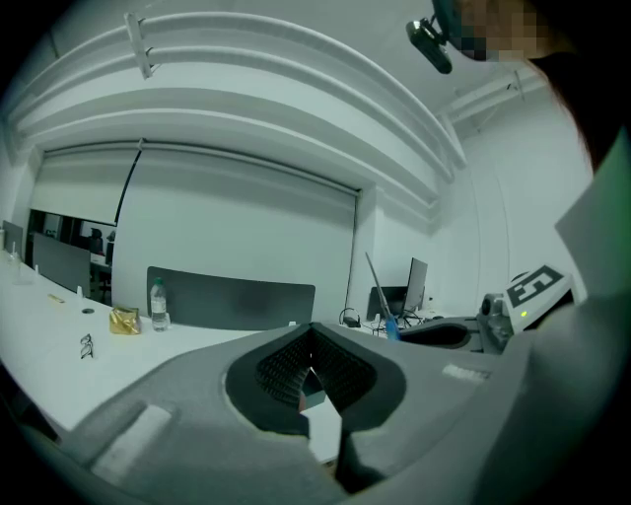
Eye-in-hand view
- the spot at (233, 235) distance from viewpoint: 34 in.
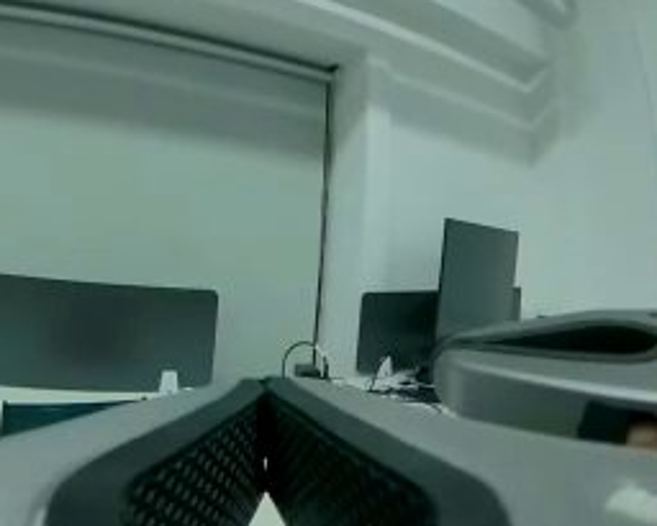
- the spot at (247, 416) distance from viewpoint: 4 in.
